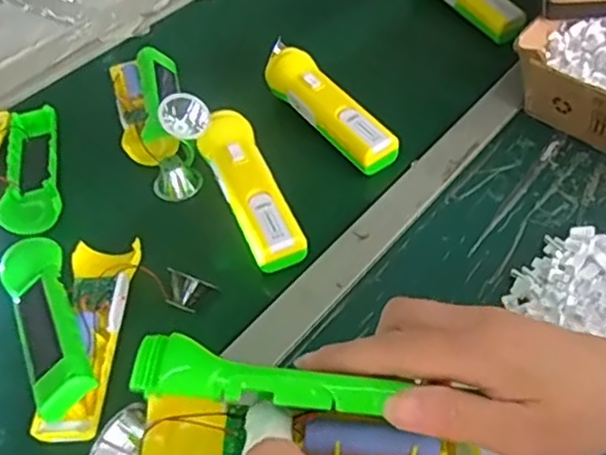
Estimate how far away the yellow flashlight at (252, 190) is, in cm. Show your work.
Edge pixels: (212, 112), (290, 266)
Physical size ≈ 15.1 cm
Apparent size = sqrt((290 - 212)^2 + (266 - 112)^2) = 173 px
Focal length ≈ 660 px
Depth = focal length * physical size / apparent size = 660 * 15.1 / 173 = 57.6 cm
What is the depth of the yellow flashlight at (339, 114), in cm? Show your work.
Edge pixels: (270, 54), (389, 165)
Physical size ≈ 16.4 cm
Apparent size = sqrt((389 - 270)^2 + (165 - 54)^2) = 163 px
Depth = focal length * physical size / apparent size = 660 * 16.4 / 163 = 66.4 cm
